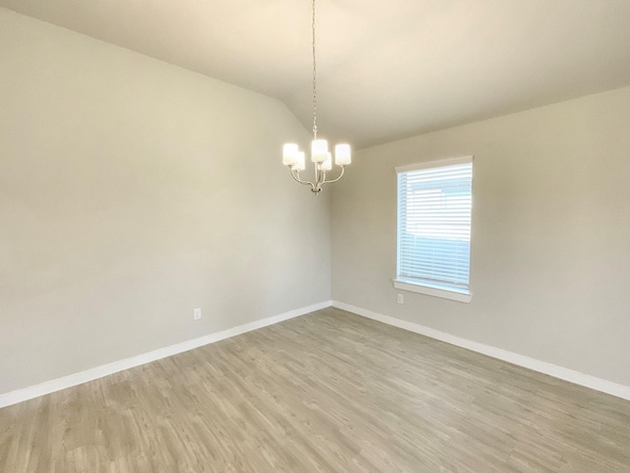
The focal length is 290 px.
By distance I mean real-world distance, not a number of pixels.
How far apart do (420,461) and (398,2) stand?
309cm

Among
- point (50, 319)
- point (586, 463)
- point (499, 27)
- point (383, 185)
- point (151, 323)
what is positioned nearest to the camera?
point (586, 463)

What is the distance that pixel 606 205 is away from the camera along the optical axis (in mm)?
2375

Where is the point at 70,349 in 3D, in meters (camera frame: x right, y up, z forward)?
(-2.21, -1.02, 2.59)

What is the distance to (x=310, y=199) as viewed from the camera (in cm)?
440

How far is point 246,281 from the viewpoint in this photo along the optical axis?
374 cm

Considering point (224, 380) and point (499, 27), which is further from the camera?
point (224, 380)

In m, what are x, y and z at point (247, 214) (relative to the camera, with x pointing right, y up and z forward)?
(-0.88, 0.29, 3.71)

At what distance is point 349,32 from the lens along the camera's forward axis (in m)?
2.43

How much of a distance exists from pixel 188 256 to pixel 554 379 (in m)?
3.80

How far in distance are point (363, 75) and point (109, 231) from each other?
9.69ft

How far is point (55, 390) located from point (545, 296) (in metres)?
4.51

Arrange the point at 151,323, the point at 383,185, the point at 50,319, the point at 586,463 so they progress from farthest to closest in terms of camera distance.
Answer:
the point at 383,185 → the point at 151,323 → the point at 50,319 → the point at 586,463

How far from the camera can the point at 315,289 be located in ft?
15.1

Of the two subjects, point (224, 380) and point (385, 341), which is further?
point (385, 341)

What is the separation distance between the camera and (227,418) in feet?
7.12

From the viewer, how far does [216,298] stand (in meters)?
3.48

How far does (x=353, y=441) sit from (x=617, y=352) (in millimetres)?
2300

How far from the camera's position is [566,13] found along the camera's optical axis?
1891 millimetres

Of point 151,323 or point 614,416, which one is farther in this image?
point 151,323

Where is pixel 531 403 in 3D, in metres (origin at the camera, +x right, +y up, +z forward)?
(1.71, -1.31, 2.30)

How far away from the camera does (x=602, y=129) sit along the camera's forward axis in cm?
236

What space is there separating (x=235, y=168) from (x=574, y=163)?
343 centimetres
